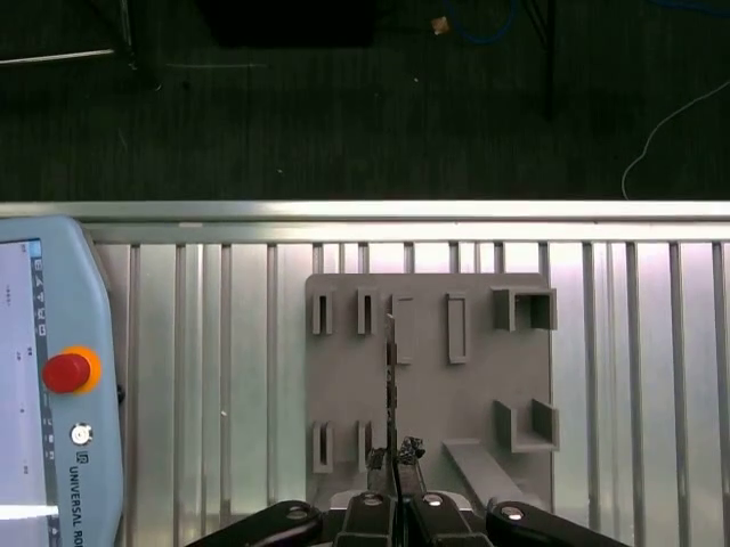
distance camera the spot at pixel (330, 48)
1220 mm
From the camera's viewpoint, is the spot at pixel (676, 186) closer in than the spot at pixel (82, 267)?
no
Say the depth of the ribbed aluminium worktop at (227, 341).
389 mm
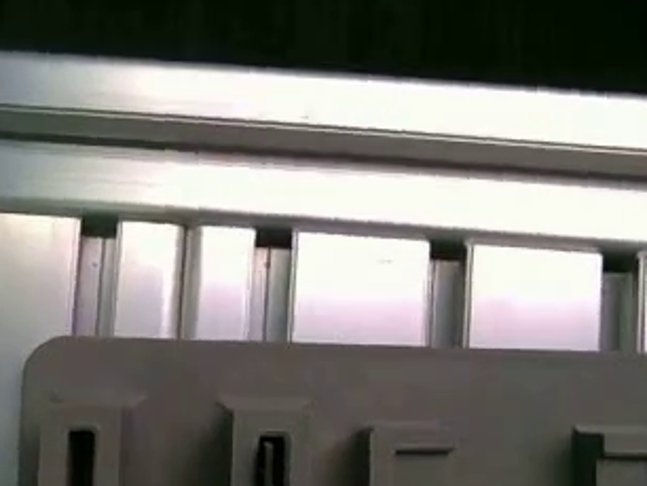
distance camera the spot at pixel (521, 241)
200 mm
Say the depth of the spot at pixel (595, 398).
190 mm
